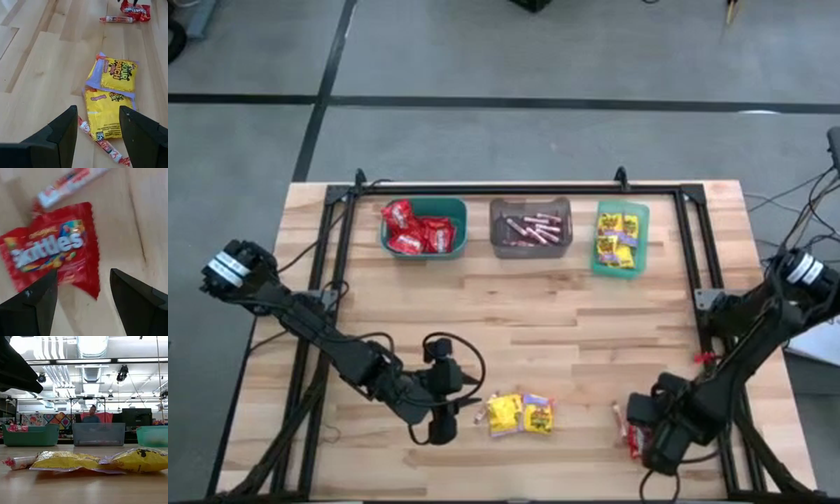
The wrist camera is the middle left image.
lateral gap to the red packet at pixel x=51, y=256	1.1 in to the left
